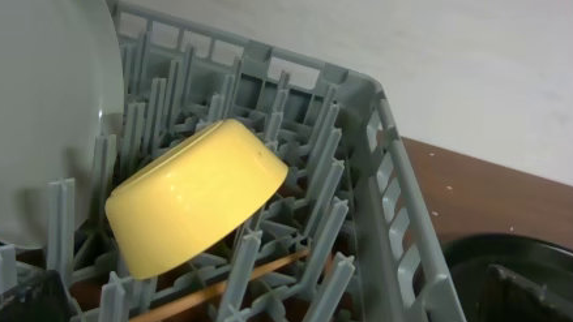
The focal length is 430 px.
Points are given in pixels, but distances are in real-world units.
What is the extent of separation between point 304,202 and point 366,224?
0.215ft

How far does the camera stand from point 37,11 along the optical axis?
25.9 cm

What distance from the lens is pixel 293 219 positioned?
0.369 metres

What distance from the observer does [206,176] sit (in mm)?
215

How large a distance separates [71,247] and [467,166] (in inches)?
21.40

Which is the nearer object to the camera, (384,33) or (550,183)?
(384,33)

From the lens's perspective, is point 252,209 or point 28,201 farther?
point 28,201

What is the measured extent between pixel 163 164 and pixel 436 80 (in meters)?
0.484

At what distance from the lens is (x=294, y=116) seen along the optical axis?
526 millimetres

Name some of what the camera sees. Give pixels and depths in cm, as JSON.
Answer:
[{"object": "plate", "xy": [7, 76], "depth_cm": 24.3}]

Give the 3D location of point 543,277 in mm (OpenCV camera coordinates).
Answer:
(257, 116, 430)

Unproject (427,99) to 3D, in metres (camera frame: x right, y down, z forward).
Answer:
(0.204, -0.089, 0.615)

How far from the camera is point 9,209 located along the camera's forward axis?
24.4cm

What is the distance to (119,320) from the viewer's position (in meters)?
0.192

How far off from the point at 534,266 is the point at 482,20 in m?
0.315

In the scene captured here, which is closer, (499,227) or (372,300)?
(372,300)

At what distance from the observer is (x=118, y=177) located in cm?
34.5

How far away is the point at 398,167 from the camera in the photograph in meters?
0.330
